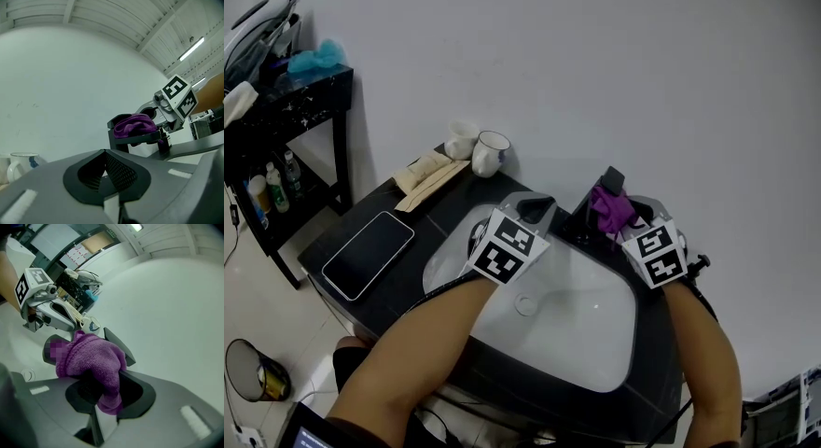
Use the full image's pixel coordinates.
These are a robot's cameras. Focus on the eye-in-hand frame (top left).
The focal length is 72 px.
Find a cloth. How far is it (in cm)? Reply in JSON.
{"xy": [133, 125], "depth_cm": 15.2}
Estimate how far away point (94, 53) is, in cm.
47.5
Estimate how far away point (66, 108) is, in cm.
23.9
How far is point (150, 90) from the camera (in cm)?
64.0
